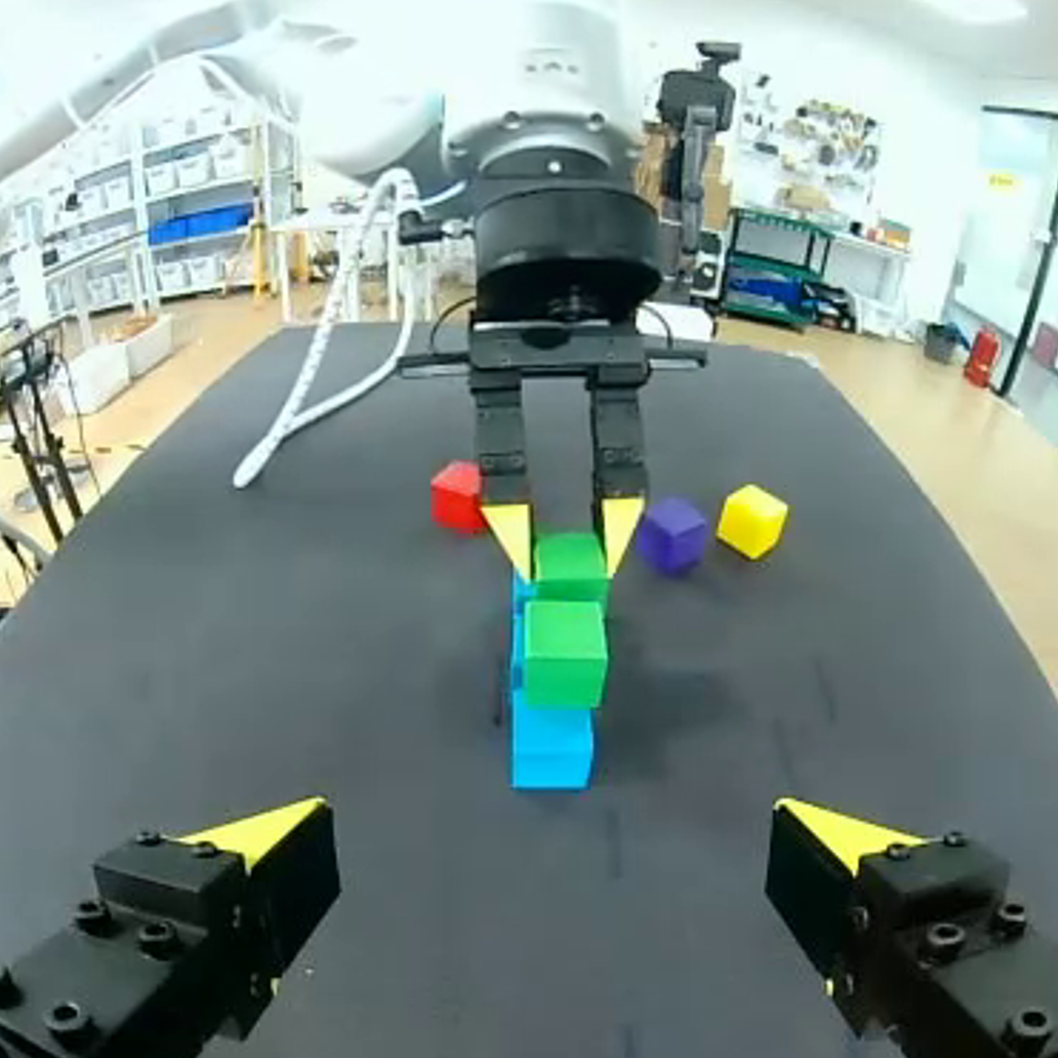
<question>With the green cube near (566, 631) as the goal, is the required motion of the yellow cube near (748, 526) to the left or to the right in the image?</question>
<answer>Left</answer>
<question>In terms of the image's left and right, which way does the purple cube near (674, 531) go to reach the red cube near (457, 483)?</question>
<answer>Left</answer>
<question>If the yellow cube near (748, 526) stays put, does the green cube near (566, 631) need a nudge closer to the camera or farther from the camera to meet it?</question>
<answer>Farther</answer>
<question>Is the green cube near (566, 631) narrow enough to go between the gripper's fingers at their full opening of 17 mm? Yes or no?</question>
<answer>No</answer>
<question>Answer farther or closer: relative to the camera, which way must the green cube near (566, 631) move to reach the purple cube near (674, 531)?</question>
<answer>Farther</answer>
